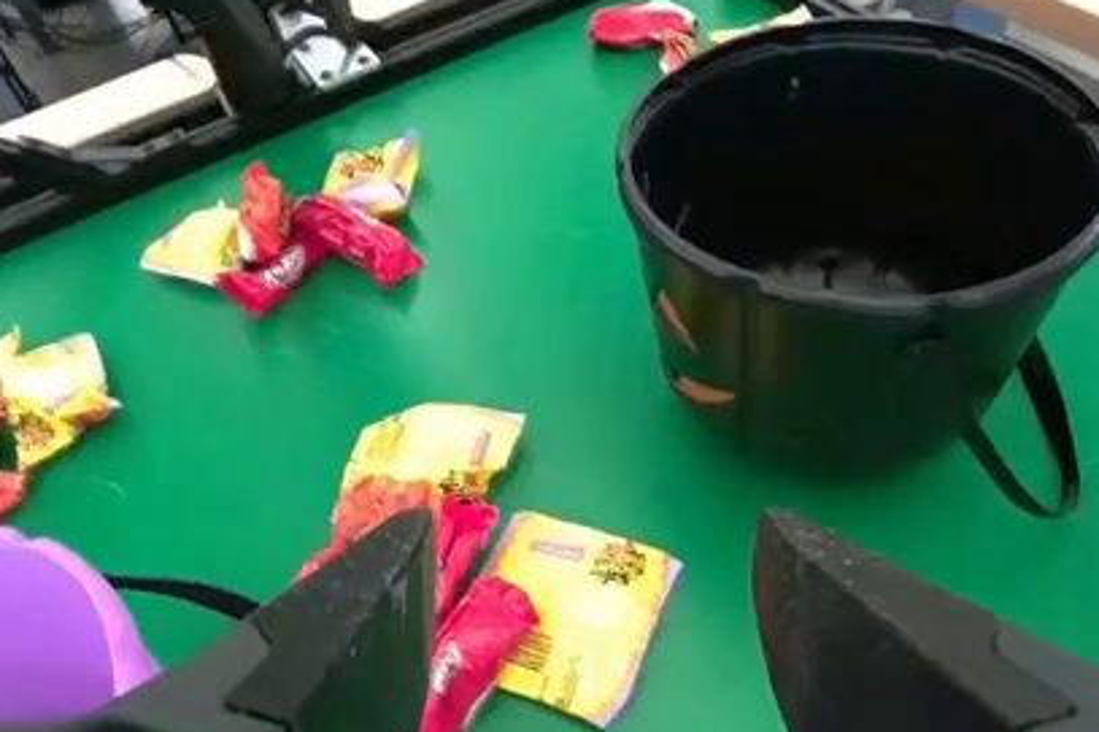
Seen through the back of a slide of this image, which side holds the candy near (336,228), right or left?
Right.

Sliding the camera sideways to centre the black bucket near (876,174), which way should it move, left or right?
Right.

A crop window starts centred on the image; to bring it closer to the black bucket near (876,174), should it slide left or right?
Right.

